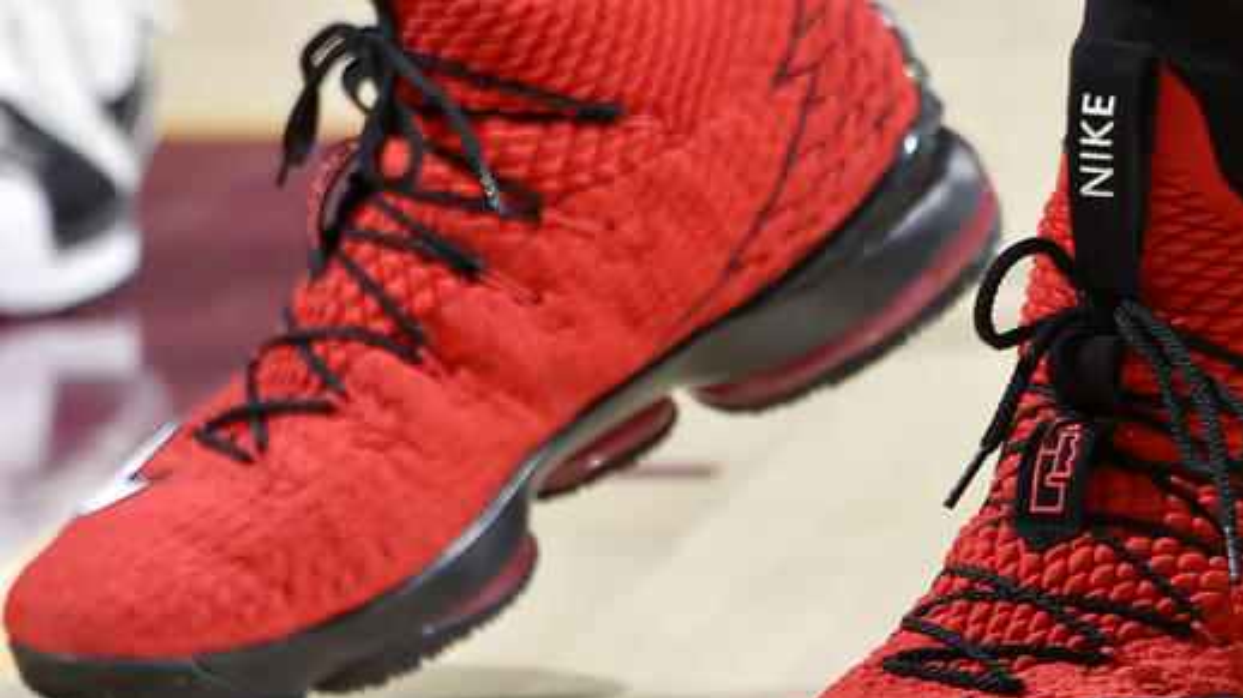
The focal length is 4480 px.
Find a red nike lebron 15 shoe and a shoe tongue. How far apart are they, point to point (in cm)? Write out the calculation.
Red nike lebron 15 shoe: at (1148, 593), depth ≈ 127.7 cm
Shoe tongue: at (1109, 161), depth ≈ 127.7 cm
Gap across the image ≈ 12.4 cm
Depth gap = 127.7 - 127.7 = 0.0 cm
Straight-line distance = √(gap across the image² + depth gap²) = √(12.4² + 0.0²) = 12.4 cm
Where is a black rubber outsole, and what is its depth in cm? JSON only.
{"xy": [502, 531], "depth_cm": 152.0}
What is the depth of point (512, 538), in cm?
152.6
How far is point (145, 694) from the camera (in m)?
1.486
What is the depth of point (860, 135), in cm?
158.1
